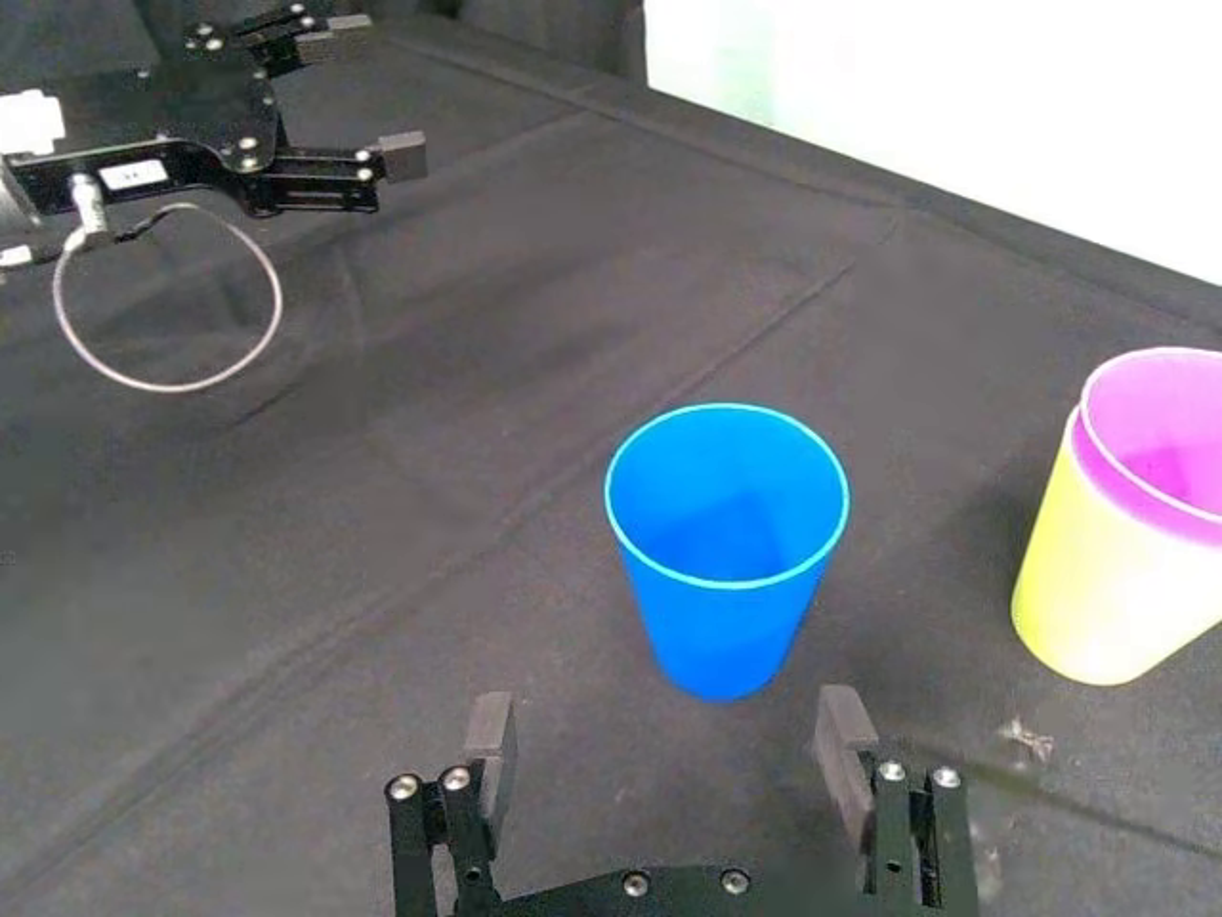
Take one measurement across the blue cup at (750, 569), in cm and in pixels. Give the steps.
Physical span ≈ 8.5 cm
Edges: (696, 405), (782, 663)
Span in the image = √((782 - 696)² + (663 - 405)²) = 272 px
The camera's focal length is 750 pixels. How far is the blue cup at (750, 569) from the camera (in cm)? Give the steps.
Distance from the camera = focal length × physical span / span in the image = 750 × 8.5 / 272 = 23.4 cm
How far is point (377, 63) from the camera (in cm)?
65.6
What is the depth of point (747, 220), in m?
0.44
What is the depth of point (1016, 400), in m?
0.33
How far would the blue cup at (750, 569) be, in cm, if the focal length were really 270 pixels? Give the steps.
Distance from the camera = focal length × physical span / span in the image = 270 × 8.5 / 272 = 8.4 cm
